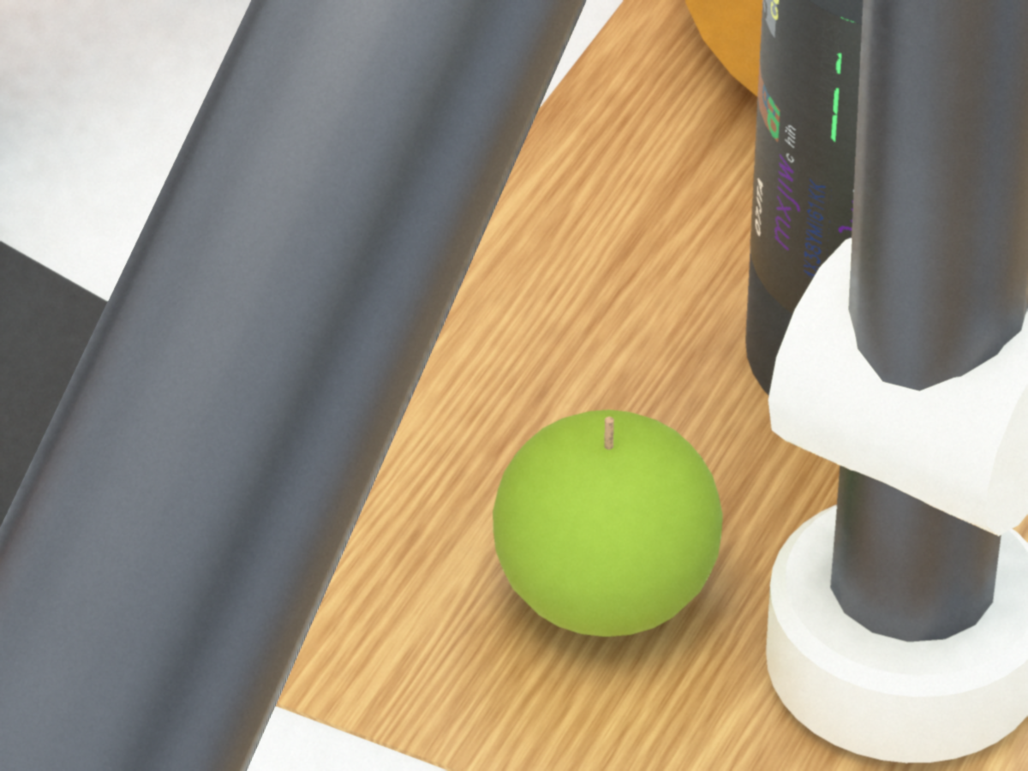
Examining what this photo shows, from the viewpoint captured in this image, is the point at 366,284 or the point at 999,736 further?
the point at 999,736

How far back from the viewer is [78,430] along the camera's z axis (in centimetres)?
50.8

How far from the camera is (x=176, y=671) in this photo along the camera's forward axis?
493mm

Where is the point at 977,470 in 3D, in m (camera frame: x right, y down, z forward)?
(0.118, 0.022, 0.924)

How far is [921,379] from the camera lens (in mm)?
925

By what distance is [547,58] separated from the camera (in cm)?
54.0

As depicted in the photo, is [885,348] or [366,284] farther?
[885,348]

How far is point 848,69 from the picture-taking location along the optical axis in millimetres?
1009

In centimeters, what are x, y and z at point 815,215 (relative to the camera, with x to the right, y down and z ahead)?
(8.7, -4.9, 105.1)

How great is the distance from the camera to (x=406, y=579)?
1059 millimetres

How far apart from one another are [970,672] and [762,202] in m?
0.17

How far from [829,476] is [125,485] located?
1.994 ft

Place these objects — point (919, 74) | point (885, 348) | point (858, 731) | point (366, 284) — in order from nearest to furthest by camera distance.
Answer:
1. point (366, 284)
2. point (919, 74)
3. point (885, 348)
4. point (858, 731)

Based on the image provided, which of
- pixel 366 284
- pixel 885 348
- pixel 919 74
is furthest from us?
pixel 885 348

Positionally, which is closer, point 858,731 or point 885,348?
point 885,348

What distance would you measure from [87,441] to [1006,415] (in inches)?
17.76

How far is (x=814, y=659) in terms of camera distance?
3.255ft

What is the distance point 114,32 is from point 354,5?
0.74 m

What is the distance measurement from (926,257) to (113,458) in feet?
1.40

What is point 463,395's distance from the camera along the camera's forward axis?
1.12 meters

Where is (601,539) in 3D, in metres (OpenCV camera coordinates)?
(0.024, 0.042, 1.001)

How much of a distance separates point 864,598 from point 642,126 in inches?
10.62

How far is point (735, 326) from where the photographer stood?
1138mm
